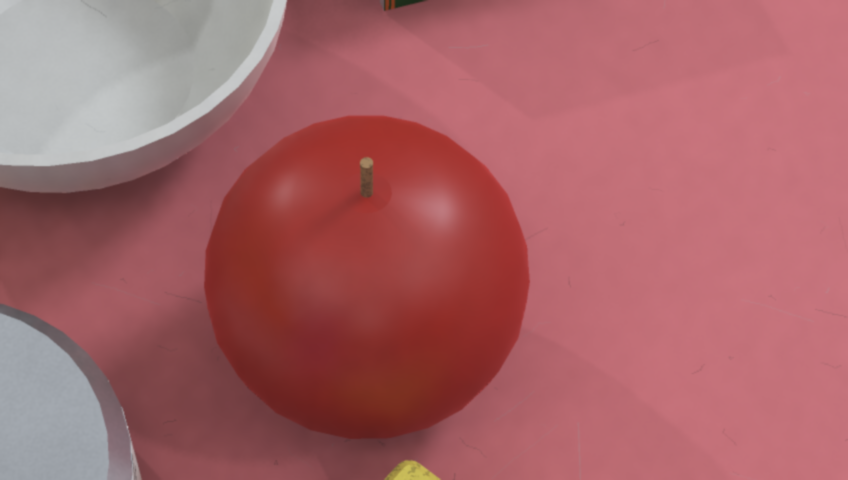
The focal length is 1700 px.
<question>I wonder if the spot at 102,55 is further away from the camera than the spot at 358,308. Return a boolean.</question>
<answer>true</answer>
<question>Is the spot at 209,354 at a shallower depth than the spot at 348,182? Return a boolean.</question>
<answer>false</answer>
<question>Quick one: depth of the spot at 298,476? Round it.</question>
<answer>approximately 0.37 metres</answer>
<question>Is the spot at 834,452 out past 0.8 metres from the camera? Return a boolean.</question>
<answer>false</answer>
<question>From the camera, how far is the spot at 216,290? Round it.</question>
<answer>approximately 0.35 metres</answer>
